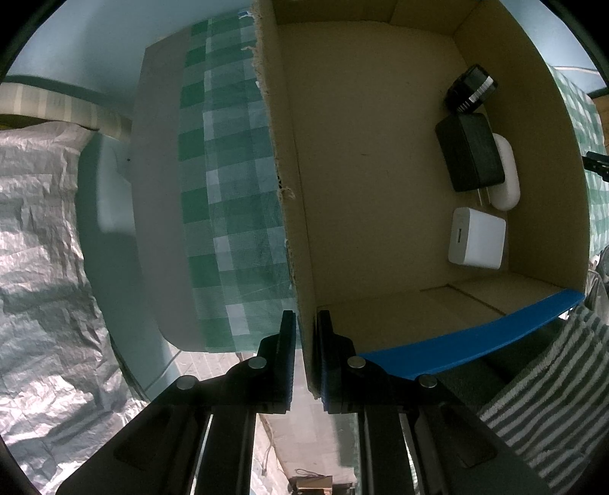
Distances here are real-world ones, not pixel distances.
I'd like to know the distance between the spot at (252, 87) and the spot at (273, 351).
Around 21.3 cm.
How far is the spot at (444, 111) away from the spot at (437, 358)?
Around 21.3 cm.
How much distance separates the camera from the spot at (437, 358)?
Around 9.3 cm.
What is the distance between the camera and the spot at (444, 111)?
Around 16.1 cm.
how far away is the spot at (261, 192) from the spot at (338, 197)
Around 6.2 cm.
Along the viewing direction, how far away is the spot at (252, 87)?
Around 16.9 cm.
